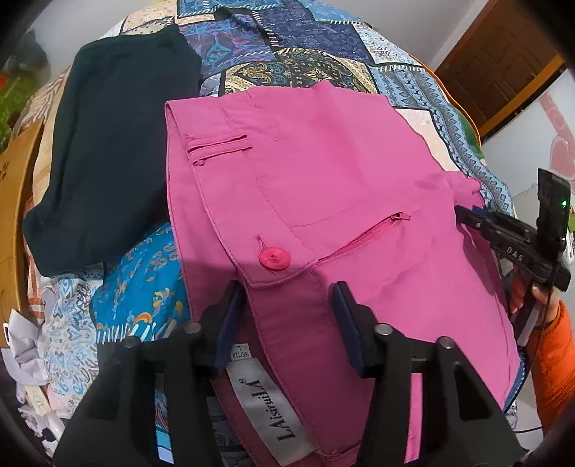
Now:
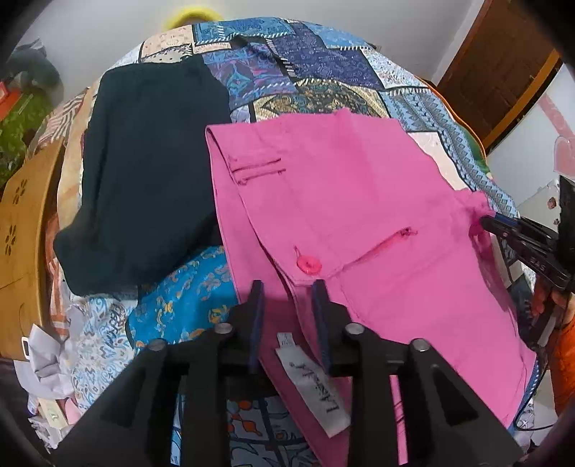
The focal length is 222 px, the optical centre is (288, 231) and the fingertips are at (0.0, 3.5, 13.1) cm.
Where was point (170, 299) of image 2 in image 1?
[124, 279]
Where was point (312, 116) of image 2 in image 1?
[286, 90]
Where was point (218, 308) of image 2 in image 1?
[161, 291]
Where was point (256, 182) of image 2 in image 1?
[215, 162]
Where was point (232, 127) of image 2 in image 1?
[194, 102]
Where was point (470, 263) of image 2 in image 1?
[462, 255]
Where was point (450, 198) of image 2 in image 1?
[441, 181]
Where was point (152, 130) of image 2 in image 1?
[119, 103]
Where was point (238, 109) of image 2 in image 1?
[210, 78]
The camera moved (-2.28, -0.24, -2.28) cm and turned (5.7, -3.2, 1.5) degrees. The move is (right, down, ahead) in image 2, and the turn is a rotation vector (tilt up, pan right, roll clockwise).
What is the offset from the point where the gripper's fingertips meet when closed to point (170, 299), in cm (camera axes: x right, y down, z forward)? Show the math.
In image 1: (124, 279)
Lens distortion: too large to triangulate
Estimated depth ~ 17.0 cm
Right of the camera ~ -10.5 cm
Down from the camera ~ 6.0 cm
Offset = (right, down, depth) - fingertips = (-10.5, 6.0, 17.0) - (0.0, 3.5, 13.1) = (-10.5, 2.5, 3.9) cm
Between the fingers? no
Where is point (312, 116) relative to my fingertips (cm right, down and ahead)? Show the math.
In image 1: (286, 90)
Lens distortion: too large to triangulate
Estimated depth ~ 24.3 cm
Right of the camera ~ 2.9 cm
Down from the camera ~ -14.0 cm
Offset = (right, down, depth) - fingertips = (2.9, -14.0, 24.3) - (0.0, 3.5, 13.1) = (2.9, -17.5, 11.2) cm
Between the fingers? no
